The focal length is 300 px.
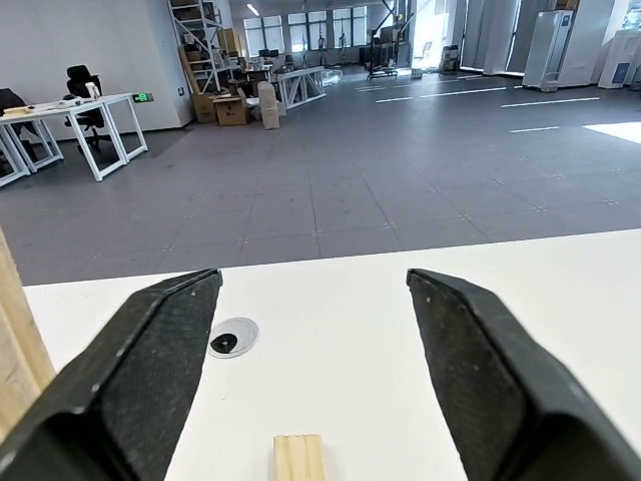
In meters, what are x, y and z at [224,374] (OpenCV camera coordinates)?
(-0.091, 0.114, 0.305)

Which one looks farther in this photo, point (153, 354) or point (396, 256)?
point (396, 256)

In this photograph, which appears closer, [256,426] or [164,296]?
[164,296]

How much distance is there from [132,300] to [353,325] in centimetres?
29.1

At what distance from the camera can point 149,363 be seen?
64mm

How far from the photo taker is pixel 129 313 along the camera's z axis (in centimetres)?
6.7

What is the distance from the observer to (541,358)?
0.06 metres

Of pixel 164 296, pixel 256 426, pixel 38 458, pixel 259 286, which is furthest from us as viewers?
pixel 259 286

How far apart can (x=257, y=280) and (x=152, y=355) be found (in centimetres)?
36.0

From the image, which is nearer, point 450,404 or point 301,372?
point 450,404

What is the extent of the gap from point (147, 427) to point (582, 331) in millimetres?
397

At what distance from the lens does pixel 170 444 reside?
71mm

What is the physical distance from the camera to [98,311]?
398 mm

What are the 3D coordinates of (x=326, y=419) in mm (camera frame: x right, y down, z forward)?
(8, 136, 260)

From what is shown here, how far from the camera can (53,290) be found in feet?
1.45

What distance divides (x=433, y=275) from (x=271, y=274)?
35.7 cm

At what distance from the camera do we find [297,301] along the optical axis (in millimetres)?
382

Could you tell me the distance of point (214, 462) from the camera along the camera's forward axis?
9.45 inches

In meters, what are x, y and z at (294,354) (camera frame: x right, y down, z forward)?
(-0.022, 0.098, 0.318)

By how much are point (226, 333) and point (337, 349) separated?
0.13 meters

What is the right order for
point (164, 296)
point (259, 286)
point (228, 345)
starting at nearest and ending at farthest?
point (164, 296)
point (228, 345)
point (259, 286)

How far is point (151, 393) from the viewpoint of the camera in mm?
64

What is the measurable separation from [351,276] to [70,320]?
364 mm
